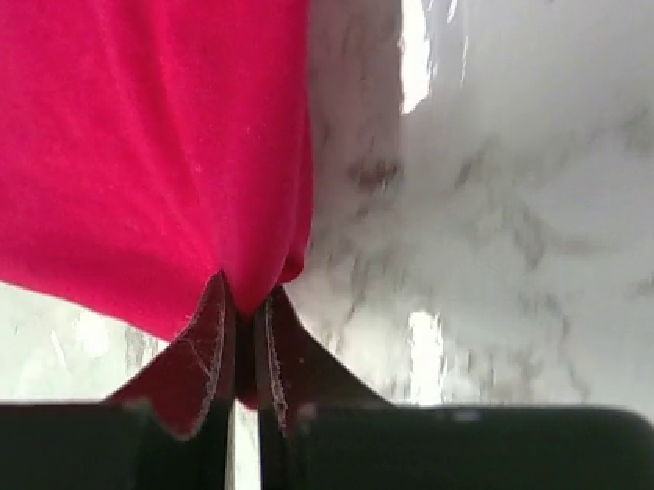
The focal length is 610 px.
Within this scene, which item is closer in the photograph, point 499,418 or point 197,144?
point 499,418

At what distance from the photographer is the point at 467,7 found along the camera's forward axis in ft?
0.35

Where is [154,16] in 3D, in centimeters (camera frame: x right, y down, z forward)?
(-3.8, -5.1, 12.9)

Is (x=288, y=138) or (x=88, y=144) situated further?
(x=88, y=144)

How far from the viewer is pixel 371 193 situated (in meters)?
0.14

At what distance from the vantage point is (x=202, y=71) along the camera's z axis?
0.13 m

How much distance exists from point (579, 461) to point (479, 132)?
0.09 m

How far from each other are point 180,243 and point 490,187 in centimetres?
8.3

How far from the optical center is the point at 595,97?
107 millimetres

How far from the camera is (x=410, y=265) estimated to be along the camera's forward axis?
0.14m

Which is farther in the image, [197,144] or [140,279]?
[140,279]

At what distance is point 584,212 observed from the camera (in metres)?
0.12

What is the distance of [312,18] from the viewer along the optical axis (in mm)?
122

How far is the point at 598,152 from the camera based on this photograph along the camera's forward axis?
112 millimetres

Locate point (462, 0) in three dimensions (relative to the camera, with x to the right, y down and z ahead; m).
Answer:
(0.024, -0.043, 0.108)

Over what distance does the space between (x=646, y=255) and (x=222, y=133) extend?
0.09 m

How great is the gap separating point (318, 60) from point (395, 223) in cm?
4.0
